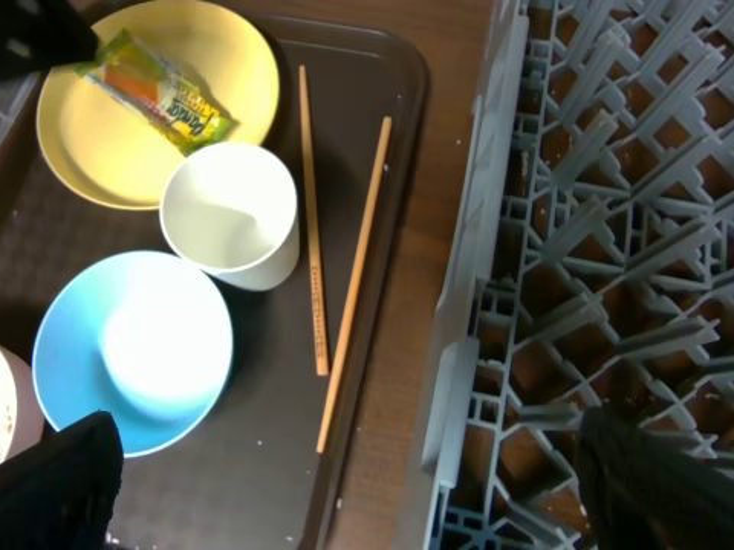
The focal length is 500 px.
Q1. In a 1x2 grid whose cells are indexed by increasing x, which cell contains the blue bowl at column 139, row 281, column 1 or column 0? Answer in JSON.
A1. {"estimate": "column 0"}

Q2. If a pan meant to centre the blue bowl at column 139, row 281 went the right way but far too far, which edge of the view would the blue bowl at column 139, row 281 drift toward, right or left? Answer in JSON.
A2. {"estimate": "right"}

